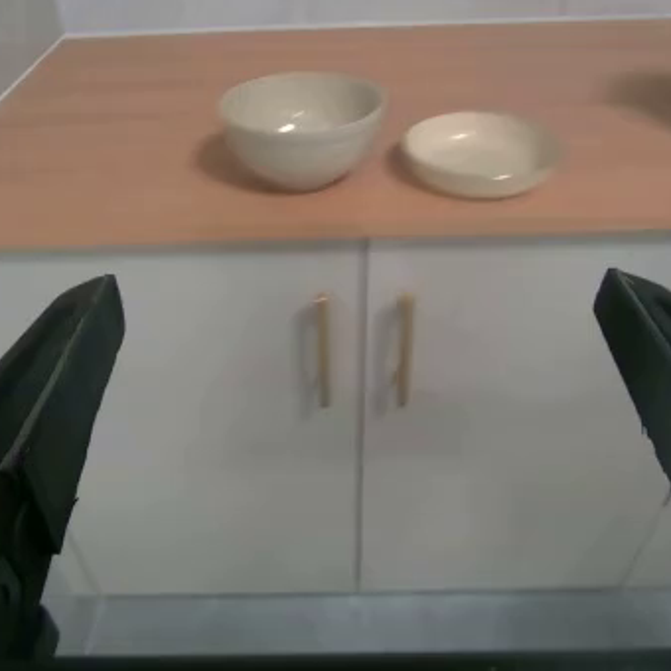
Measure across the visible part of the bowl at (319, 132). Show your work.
Physical span ~ 12.1 cm
Edges: (225, 132), (375, 132)
Span in the image = 375 - 225 = 150 px
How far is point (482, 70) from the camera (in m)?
0.82
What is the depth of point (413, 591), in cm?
99.7
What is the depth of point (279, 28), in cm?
97.6
